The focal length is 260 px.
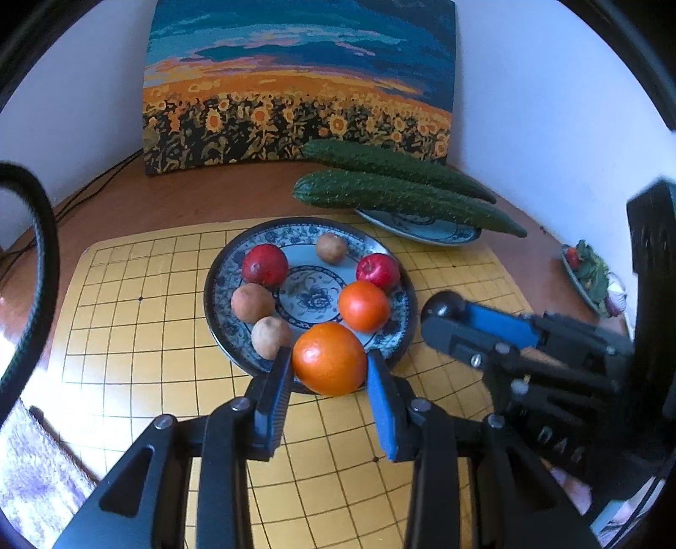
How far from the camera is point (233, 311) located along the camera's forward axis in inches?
6.37

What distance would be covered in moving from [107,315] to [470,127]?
618 mm

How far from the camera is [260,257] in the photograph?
0.523 ft

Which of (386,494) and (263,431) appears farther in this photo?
(386,494)

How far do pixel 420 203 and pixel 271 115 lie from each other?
231 mm

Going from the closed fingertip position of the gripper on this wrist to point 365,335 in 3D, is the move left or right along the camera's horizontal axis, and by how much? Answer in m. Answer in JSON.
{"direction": "right", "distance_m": 0.026}

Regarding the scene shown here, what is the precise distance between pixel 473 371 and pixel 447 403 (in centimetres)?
3.8

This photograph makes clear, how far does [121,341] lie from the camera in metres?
0.135

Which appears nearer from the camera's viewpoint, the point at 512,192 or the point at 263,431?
the point at 263,431

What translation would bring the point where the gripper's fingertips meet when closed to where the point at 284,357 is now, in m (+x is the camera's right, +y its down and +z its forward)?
(-0.018, -0.005, -0.022)

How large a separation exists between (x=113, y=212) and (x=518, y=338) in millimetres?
397

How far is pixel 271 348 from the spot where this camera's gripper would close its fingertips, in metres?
0.030

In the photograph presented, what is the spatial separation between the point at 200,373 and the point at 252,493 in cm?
7.7

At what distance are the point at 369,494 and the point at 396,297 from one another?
137mm

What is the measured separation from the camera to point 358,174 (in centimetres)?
20.4

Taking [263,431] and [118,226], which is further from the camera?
[118,226]

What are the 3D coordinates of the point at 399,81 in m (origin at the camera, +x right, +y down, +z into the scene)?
(0.113, -0.322, 0.295)

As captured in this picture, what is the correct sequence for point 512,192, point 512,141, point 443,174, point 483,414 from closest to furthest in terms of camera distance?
point 483,414 → point 443,174 → point 512,141 → point 512,192

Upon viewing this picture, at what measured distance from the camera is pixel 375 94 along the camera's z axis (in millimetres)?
302

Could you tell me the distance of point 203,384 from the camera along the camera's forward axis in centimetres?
13.4

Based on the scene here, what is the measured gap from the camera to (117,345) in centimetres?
13.3

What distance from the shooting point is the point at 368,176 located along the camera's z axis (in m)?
0.204

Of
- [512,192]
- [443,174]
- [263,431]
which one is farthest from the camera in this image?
[512,192]

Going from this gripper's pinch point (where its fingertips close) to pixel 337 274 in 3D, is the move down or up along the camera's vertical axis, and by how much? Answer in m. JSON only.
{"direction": "up", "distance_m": 0.045}

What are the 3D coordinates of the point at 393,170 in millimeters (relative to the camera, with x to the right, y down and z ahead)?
(79, -140, 278)

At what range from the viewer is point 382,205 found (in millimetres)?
214

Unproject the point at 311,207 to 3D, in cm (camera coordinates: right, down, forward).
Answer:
(-1.6, -8.4, 26.1)
